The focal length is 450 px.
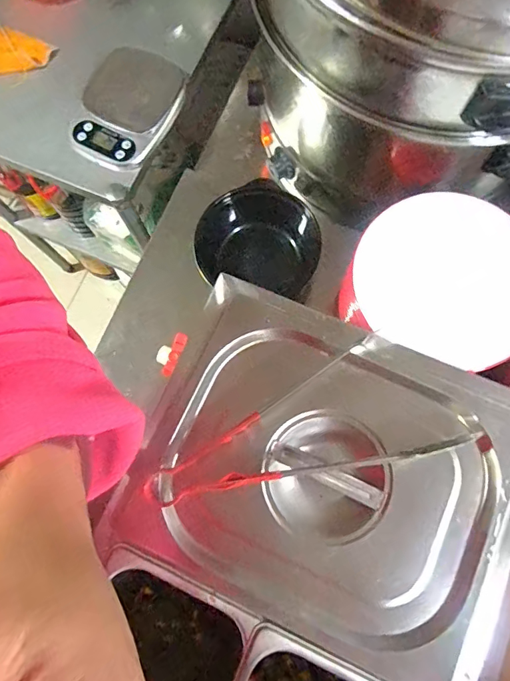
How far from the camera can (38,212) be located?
118.0cm

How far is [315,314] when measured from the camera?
0.47 meters

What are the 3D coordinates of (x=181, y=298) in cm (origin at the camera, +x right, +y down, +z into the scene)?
(-11.7, -6.6, 71.8)

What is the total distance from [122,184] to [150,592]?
0.61 m

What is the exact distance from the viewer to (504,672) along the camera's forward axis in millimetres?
483

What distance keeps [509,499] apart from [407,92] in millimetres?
425

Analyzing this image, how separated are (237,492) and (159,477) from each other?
0.08m

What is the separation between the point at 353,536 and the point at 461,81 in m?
0.46

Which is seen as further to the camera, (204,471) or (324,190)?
(324,190)

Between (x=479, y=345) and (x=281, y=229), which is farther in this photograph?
(x=281, y=229)

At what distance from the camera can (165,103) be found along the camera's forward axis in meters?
0.74

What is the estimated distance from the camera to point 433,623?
1.312 feet

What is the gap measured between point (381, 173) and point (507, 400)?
1.436ft

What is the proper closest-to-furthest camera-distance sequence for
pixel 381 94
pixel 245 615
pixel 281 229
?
pixel 245 615 → pixel 381 94 → pixel 281 229

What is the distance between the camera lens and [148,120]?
2.456ft

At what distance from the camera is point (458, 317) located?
1.784ft

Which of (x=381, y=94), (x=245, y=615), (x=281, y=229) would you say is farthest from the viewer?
(x=281, y=229)

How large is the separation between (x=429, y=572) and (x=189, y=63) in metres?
0.89

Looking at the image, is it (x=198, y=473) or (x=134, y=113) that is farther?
(x=134, y=113)

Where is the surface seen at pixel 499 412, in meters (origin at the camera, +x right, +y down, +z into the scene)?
(0.238, 0.070, 0.439)

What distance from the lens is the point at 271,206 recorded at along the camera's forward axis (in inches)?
26.97

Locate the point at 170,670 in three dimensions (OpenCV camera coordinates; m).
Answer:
(-0.096, 0.376, 0.516)

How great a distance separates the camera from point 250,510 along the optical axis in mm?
441
